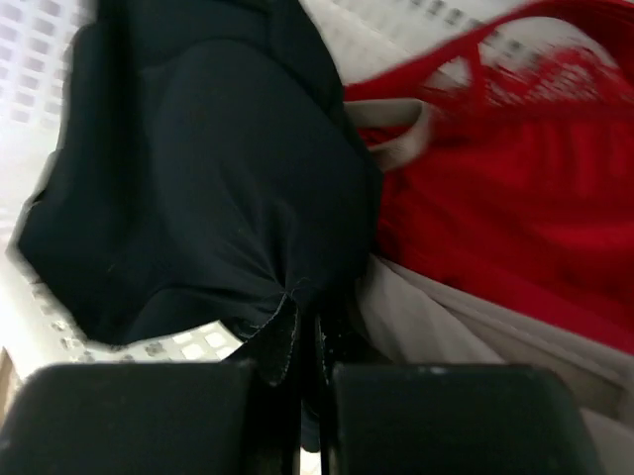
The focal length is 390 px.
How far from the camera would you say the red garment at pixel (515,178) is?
0.150 metres.

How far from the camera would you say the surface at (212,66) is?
0.161 metres.

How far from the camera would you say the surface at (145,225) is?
0.188 metres.

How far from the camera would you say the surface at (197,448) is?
0.030 metres.

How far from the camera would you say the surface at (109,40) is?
0.181 metres.

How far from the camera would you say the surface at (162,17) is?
0.177 metres.

